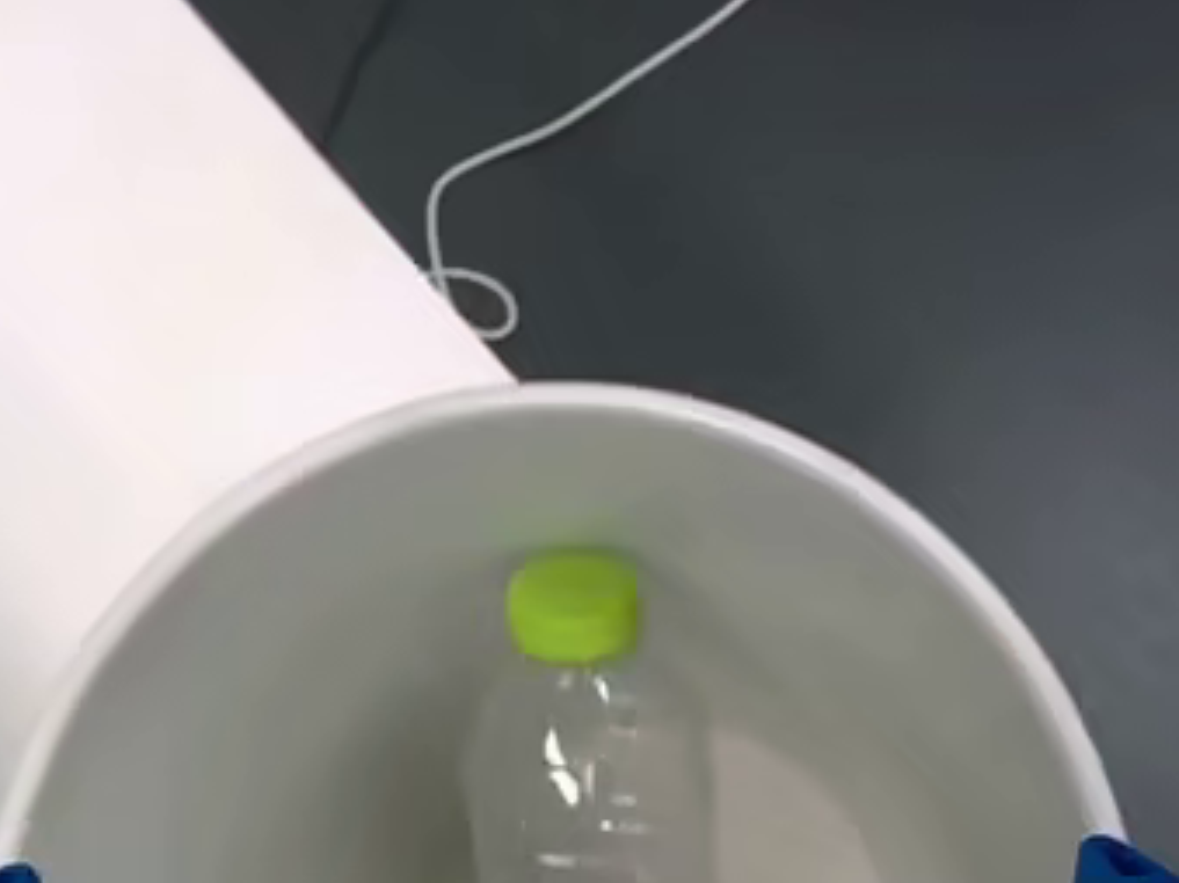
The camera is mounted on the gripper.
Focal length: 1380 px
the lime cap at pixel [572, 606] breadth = 3.1 centimetres
